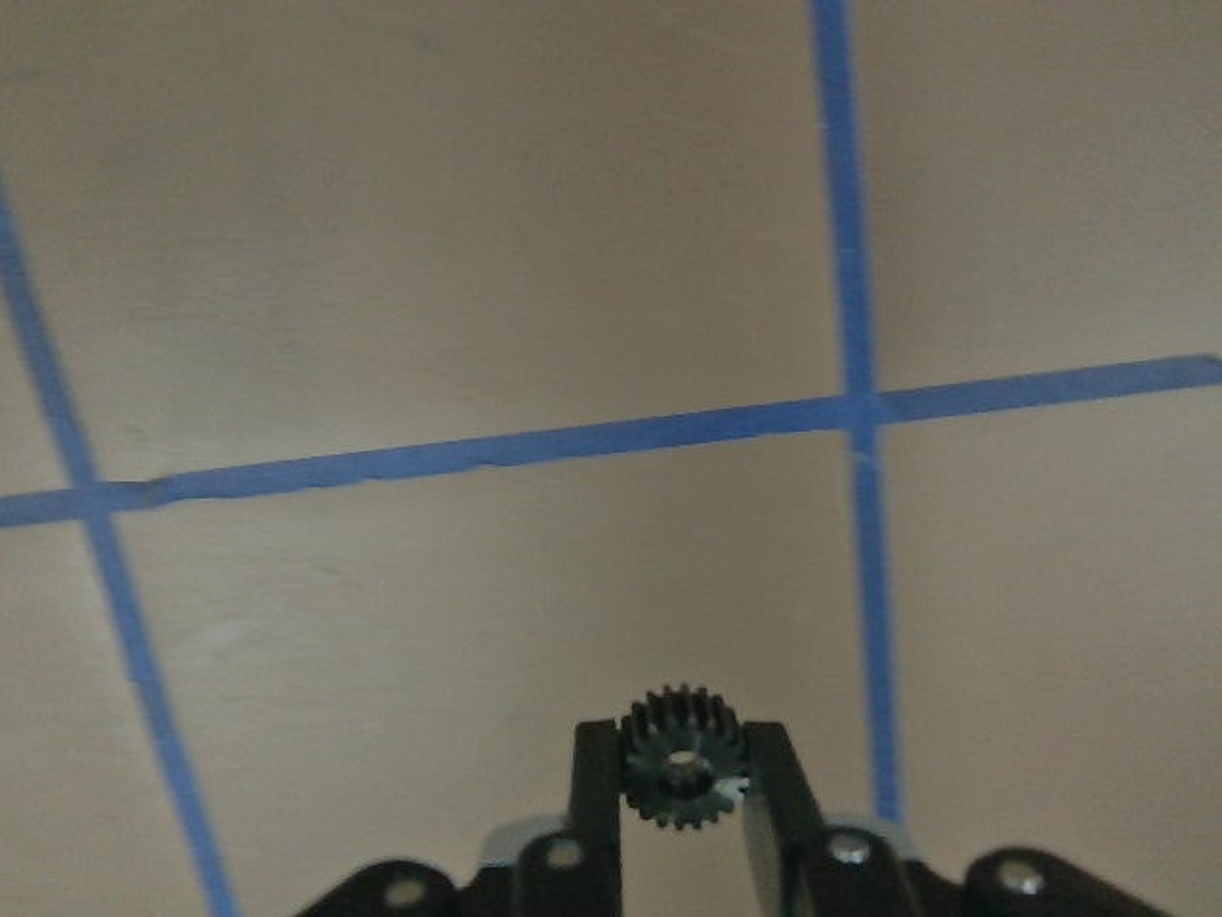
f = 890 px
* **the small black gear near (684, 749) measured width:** 1.9cm.
